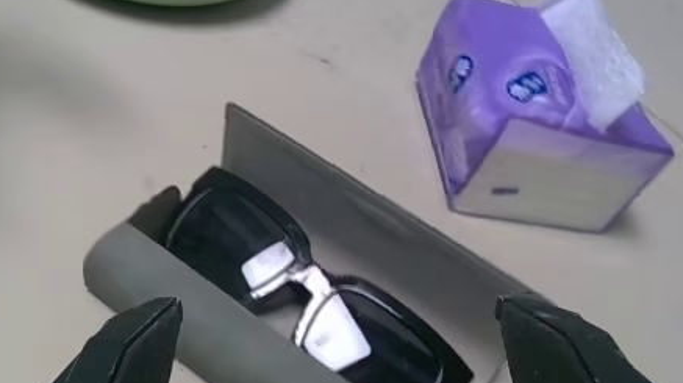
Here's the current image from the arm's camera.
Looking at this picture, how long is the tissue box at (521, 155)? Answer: 14.2 cm.
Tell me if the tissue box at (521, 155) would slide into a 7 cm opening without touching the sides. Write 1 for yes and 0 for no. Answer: 0
